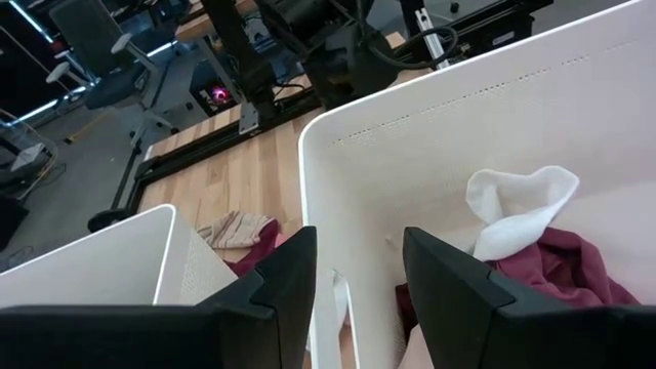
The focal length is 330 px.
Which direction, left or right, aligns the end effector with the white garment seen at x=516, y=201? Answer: right
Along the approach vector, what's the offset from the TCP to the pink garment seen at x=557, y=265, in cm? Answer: The pink garment seen at x=557, y=265: 9.0 centimeters.
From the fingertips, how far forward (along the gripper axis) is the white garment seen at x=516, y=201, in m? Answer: Roughly 0.174 meters.
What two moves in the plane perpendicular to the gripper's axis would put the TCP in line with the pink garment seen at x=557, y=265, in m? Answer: Aligning the claw with the pink garment seen at x=557, y=265 in gripper coordinates takes 0.139 meters to the right and 0.067 meters down.
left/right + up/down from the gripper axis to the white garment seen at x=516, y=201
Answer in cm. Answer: Move the gripper 15.3 centimeters to the right and 5.6 centimeters down.
